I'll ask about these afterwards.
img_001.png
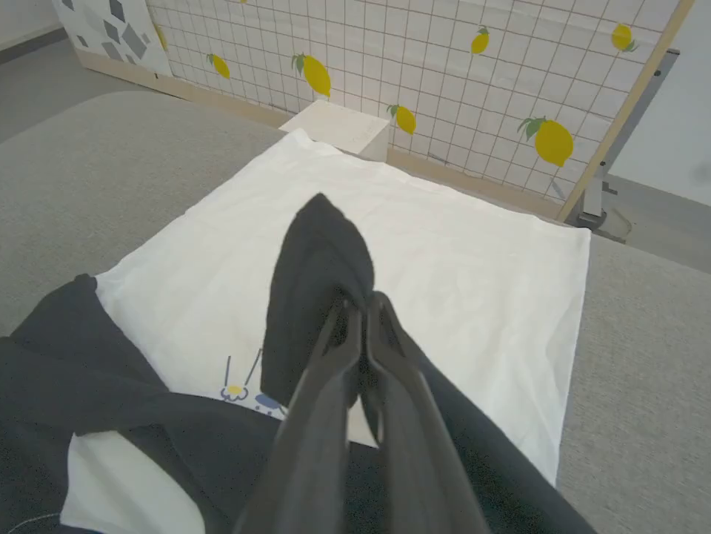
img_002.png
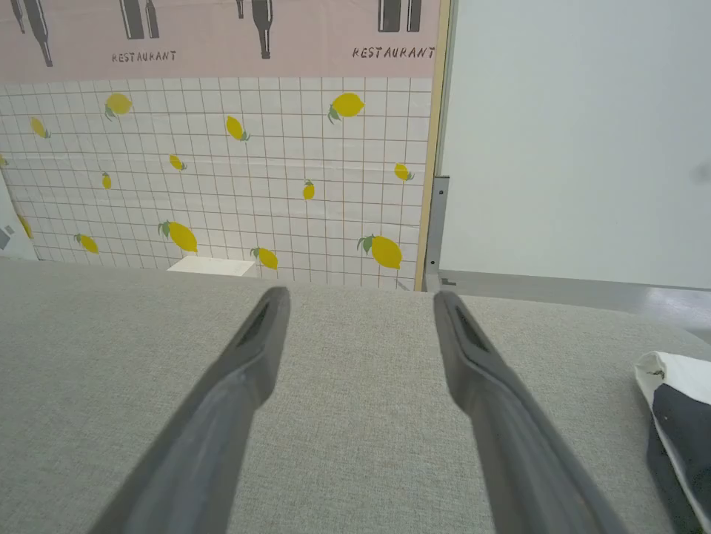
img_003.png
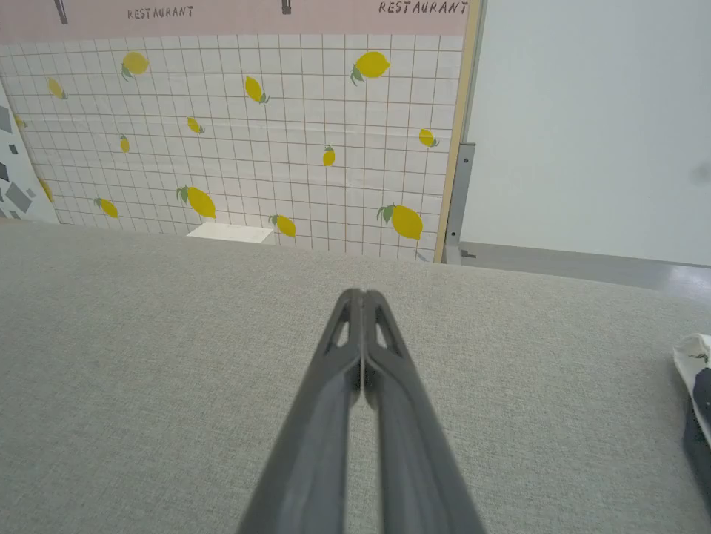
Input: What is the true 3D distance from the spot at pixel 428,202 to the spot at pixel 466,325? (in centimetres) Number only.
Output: 60.7
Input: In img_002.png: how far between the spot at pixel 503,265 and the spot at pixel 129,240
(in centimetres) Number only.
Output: 112.6
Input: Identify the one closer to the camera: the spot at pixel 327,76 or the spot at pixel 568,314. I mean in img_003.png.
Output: spot at pixel 568,314
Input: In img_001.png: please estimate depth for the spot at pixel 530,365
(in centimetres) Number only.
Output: 26.0
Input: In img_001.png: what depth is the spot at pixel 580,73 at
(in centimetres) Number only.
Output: 66.3
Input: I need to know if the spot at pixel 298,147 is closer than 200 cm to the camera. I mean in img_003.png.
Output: yes
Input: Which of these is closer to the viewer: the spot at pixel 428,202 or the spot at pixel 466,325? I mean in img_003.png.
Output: spot at pixel 466,325
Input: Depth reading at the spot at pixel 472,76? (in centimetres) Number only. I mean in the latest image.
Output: 76.3
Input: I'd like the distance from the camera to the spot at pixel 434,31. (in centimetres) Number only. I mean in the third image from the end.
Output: 73.4
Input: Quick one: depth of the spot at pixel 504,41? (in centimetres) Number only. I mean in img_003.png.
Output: 84.0
